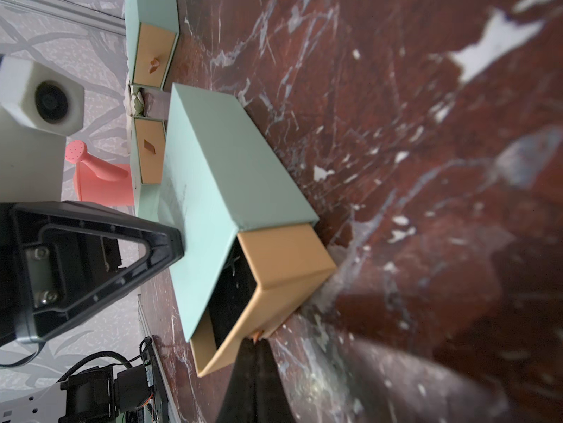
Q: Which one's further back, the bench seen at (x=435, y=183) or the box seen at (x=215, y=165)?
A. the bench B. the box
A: B.
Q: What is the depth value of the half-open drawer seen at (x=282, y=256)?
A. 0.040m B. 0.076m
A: B.
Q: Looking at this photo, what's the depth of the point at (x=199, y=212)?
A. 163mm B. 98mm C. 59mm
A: B.
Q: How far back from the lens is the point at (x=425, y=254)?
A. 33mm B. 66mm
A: B.
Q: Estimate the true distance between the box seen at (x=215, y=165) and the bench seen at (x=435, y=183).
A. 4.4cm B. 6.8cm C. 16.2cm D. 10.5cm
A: B.
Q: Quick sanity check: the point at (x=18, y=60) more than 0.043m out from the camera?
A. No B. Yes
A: B.
